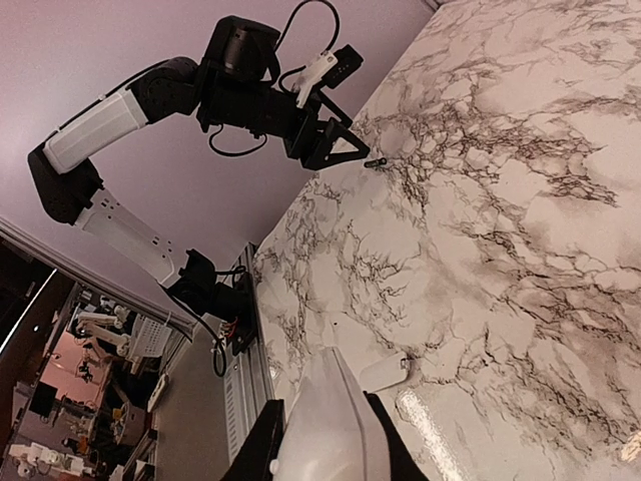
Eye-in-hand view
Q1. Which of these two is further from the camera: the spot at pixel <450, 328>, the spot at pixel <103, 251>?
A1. spot at pixel <103, 251>

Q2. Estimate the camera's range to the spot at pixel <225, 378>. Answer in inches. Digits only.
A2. 21.8

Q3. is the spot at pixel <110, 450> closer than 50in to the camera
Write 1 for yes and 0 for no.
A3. 0

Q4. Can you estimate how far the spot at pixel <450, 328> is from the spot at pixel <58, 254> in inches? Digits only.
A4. 34.3

